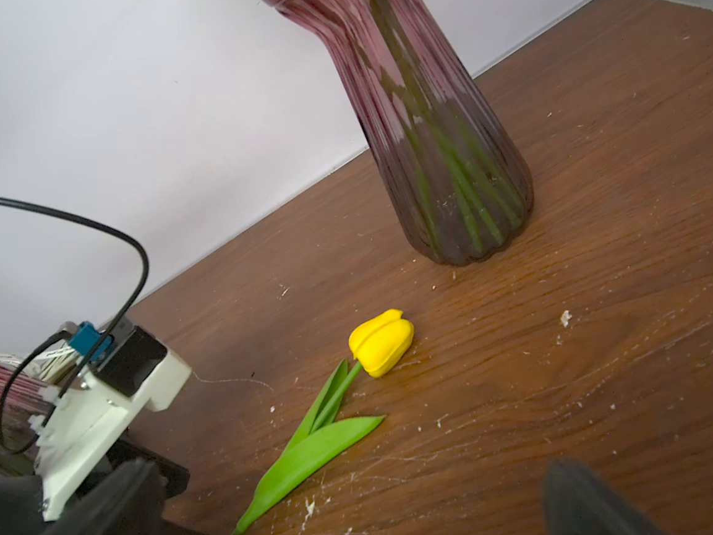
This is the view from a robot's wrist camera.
Prompt: Alignment to the ribbed purple vase near column 452, row 166, two components please: lateral and vertical.
Response: Go 7.7 centimeters to the right and 1.1 centimeters up.

Prompt: how far left or right do the fingers have to go to be in line with the yellow tulip near column 378, row 342
Response: Something like 3.1 centimeters to the right.

Prompt: what is distance of the ribbed purple vase near column 452, row 166 to the camera
Response: The camera is 27.2 centimeters from the ribbed purple vase near column 452, row 166.

